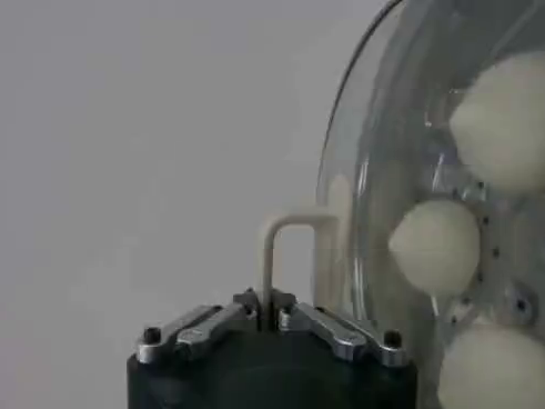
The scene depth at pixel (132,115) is 49 centimetres.
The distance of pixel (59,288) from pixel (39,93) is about 27 centimetres.
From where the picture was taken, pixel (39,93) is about 48 centimetres away.
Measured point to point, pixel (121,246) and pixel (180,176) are 13 centimetres apart.
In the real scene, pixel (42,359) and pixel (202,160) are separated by 37 centimetres, point to point.
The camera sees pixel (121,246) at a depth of 50 centimetres.
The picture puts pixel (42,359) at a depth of 50 centimetres.
